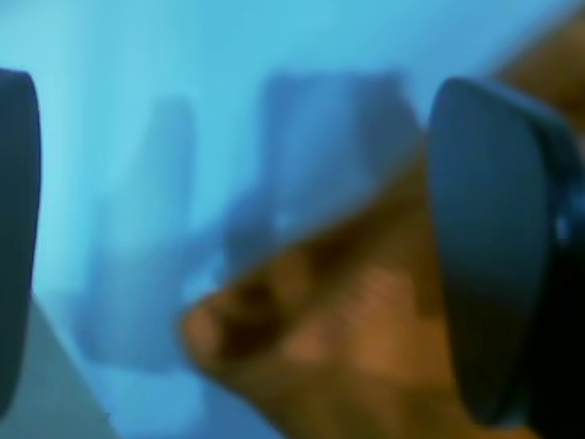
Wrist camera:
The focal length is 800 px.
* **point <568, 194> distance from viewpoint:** 83 mm
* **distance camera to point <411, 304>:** 189 mm
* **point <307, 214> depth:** 219 mm
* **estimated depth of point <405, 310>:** 189 mm
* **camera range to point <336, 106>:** 213 mm
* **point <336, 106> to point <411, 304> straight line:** 57 mm
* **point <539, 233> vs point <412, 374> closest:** point <539, 233>
